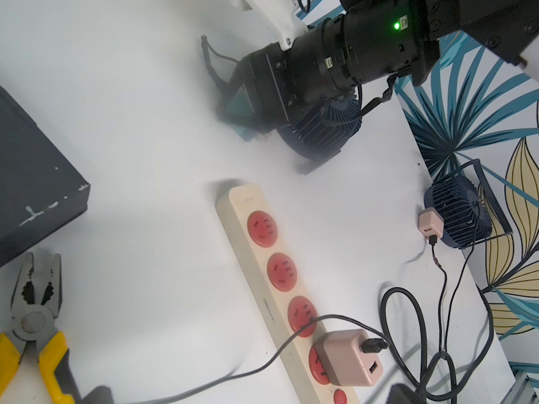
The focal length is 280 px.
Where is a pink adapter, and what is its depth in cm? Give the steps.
Pixel: (348, 360)
Edge pixels: (319, 357), (379, 357)
Size in pixels = 379 - 319 = 60 px
Real size ≈ 5.2 cm
Distance = focal length * real size / size in pixels = 280 * 5.2 / 60 = 24.3 cm
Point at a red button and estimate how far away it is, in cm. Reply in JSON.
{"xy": [339, 399], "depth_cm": 26.9}
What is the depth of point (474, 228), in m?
0.538
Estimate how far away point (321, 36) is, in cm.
24.5
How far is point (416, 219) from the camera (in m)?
0.546
